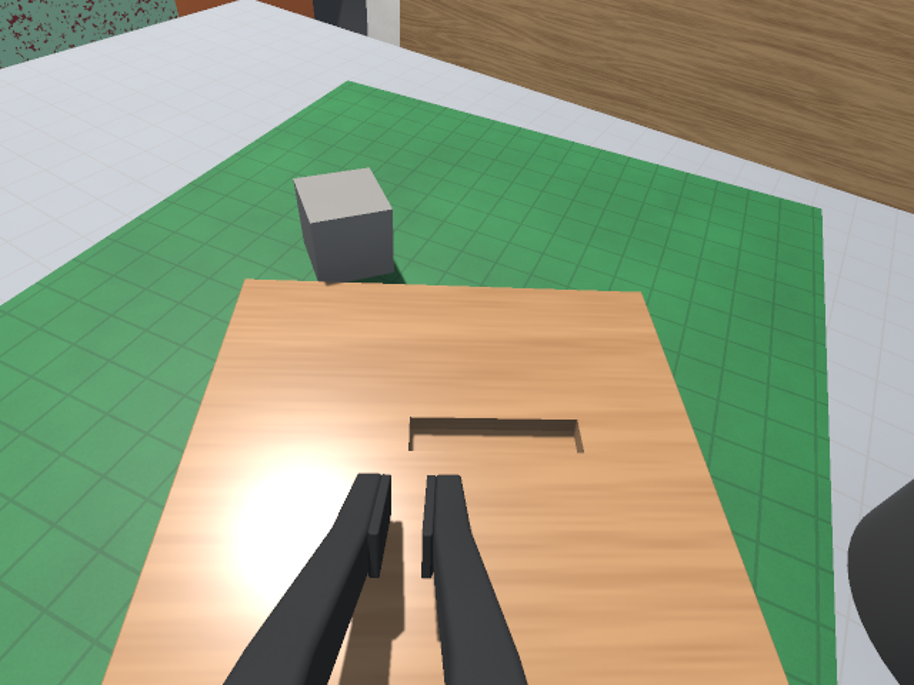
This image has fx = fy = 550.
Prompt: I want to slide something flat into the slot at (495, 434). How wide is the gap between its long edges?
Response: around 1.3 cm

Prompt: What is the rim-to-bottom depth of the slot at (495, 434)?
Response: around 0.7 cm

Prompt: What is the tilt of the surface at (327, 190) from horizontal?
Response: around 0°

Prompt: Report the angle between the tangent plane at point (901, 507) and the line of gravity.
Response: around 1°

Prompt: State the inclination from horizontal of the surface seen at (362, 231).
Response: around 90°

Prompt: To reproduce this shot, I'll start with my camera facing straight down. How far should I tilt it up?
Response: around 43°

